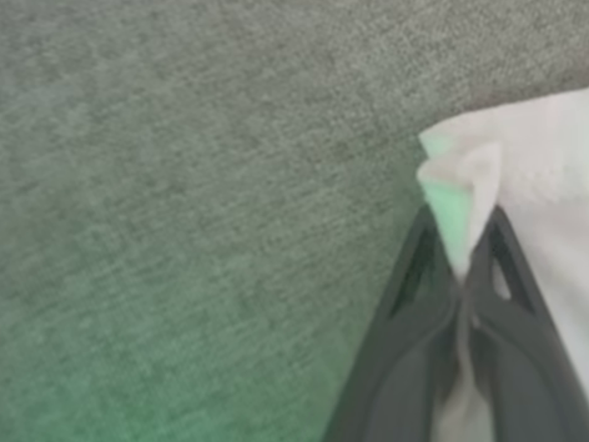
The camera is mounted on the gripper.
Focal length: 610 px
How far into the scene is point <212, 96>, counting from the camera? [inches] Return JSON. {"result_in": 4.4}
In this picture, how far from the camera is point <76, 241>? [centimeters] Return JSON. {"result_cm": 11.3}
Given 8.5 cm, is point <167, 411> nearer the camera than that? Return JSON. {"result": false}
